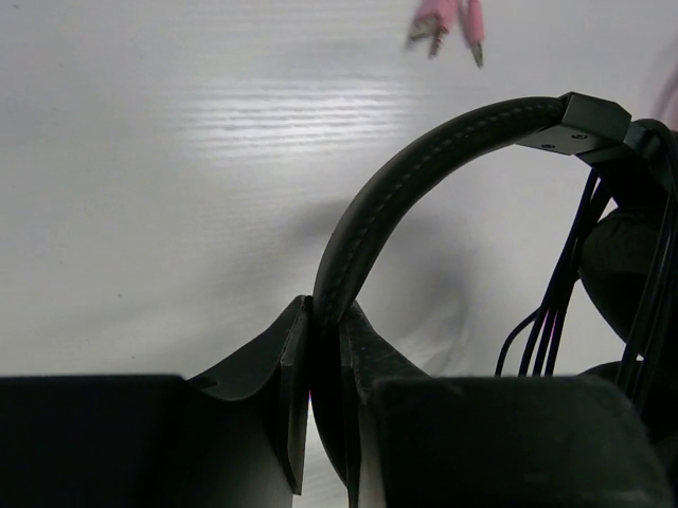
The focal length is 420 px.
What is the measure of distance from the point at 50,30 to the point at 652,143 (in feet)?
0.767

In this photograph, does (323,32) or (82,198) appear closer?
(82,198)

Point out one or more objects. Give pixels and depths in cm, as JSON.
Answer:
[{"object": "earcup", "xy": [626, 266], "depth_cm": 14.6}, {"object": "headband", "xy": [424, 175], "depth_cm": 11.7}]

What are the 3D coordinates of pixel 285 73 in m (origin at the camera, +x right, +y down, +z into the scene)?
(-0.029, -0.095, 0.209)

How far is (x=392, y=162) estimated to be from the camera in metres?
0.122

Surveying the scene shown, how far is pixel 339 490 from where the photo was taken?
237 millimetres

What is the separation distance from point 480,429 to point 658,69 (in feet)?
1.242

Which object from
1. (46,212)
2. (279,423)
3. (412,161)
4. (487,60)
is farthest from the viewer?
(487,60)

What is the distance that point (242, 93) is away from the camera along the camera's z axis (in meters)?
0.203

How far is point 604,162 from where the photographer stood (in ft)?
0.458

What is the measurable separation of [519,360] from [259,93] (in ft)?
0.753

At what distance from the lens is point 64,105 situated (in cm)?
17.8

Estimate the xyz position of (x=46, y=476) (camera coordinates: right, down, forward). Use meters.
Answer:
(-0.022, 0.016, 0.030)

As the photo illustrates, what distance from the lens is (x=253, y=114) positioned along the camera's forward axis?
205mm

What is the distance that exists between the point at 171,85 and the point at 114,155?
0.041m

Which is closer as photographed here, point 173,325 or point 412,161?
point 412,161

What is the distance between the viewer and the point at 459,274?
254mm

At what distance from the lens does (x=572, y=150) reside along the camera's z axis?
13.8 cm
